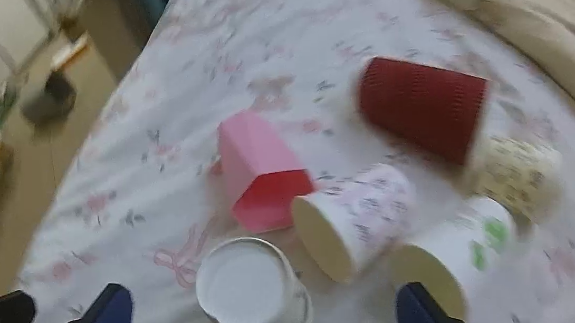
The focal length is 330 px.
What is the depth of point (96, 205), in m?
0.295
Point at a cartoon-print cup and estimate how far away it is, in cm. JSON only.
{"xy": [345, 222], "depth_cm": 19.1}
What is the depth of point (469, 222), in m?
0.178
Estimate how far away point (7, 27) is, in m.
1.587
